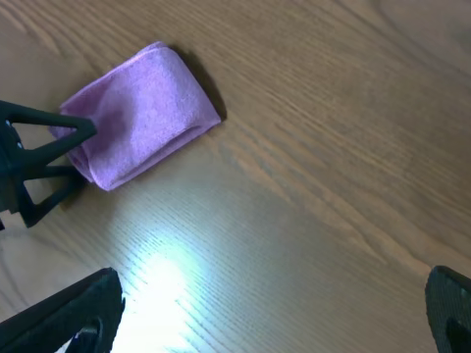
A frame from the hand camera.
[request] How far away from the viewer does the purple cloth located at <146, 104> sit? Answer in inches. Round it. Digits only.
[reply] 12
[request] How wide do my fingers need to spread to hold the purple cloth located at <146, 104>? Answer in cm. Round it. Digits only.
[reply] 10
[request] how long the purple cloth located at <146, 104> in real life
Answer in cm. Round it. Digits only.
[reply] 15
